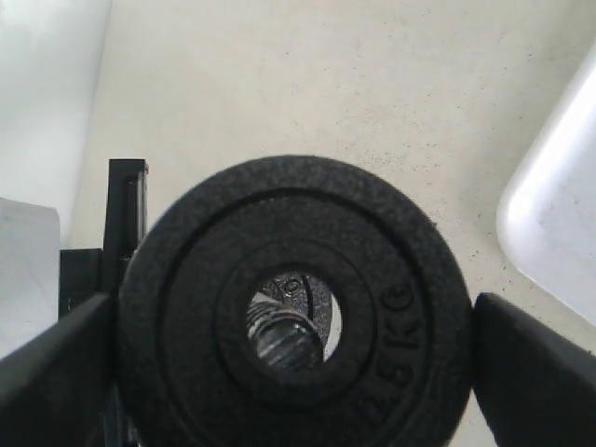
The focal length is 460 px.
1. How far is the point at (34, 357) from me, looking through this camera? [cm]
~8.6 centimeters
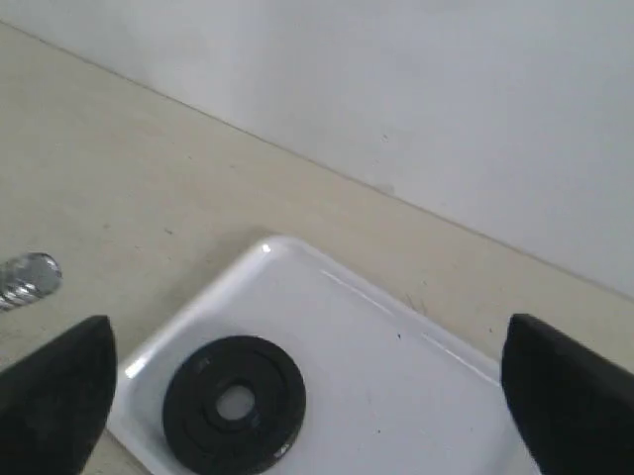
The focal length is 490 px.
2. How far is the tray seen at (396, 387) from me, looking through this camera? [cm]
~35.0 centimeters
